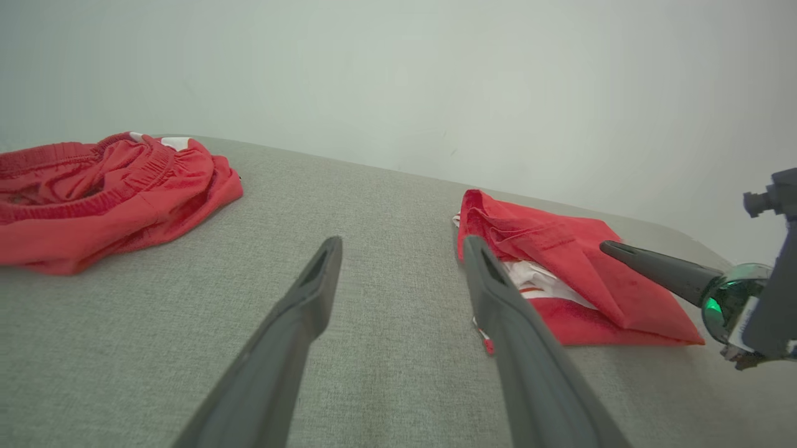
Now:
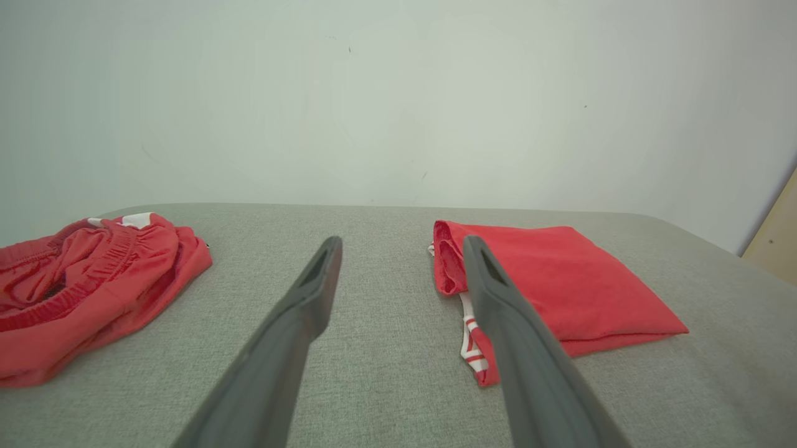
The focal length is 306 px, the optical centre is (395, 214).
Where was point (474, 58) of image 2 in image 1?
[530, 36]
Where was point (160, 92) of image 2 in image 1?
[208, 25]
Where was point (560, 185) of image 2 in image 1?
[593, 185]
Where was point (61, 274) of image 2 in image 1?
[100, 178]
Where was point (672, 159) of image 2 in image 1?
[716, 179]
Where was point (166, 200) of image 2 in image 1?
[202, 132]
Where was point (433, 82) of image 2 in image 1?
[482, 55]
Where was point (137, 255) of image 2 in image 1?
[173, 173]
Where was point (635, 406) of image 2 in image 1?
[639, 403]
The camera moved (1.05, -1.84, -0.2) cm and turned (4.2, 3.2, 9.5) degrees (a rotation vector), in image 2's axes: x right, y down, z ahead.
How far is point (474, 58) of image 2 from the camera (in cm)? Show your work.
In image 1: (530, 36)
Lens distortion: small
Without the rotation = (530, 36) rotated by (-4.2, -3.2, -9.5) degrees = (478, 51)
Shift in y = 51 - 58 = -7 px, too small to triangulate
Depth ≈ 62.4 cm
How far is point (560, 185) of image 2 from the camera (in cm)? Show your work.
In image 1: (593, 185)
Lens distortion: small
Without the rotation = (593, 185) rotated by (-4.2, -3.2, -9.5) degrees = (563, 178)
Shift in y = 178 - 185 = -7 px, too small to triangulate
Depth ≈ 77.6 cm
